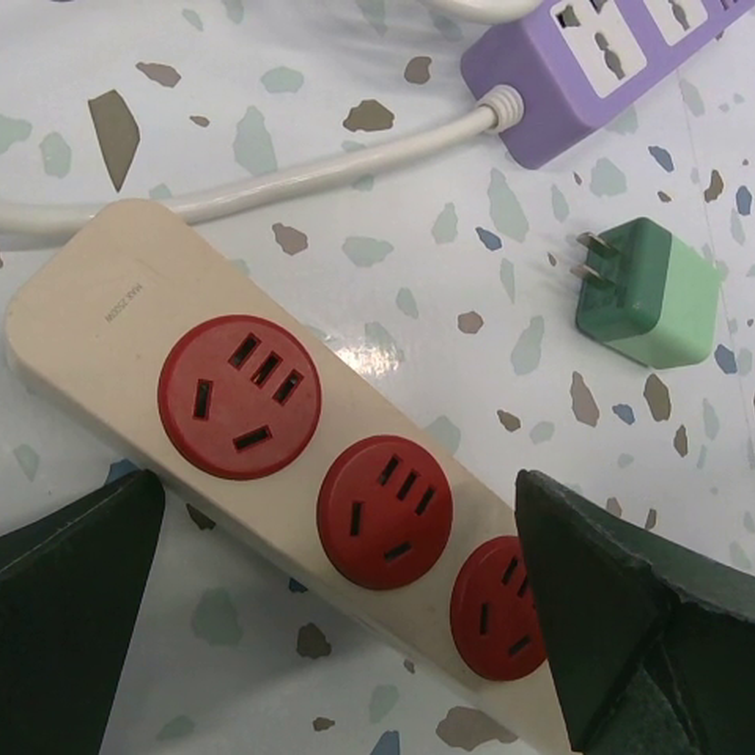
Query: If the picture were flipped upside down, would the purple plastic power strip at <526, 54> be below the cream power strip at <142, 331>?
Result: yes
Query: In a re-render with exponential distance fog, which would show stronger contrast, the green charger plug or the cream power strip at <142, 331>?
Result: the cream power strip
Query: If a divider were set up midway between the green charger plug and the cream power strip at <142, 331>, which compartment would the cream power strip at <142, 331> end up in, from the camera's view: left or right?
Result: left
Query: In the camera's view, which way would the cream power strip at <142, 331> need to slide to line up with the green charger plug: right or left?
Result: right
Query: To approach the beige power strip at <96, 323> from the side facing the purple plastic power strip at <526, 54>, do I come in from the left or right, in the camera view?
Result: right
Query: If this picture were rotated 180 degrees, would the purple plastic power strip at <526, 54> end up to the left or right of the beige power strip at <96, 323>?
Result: left
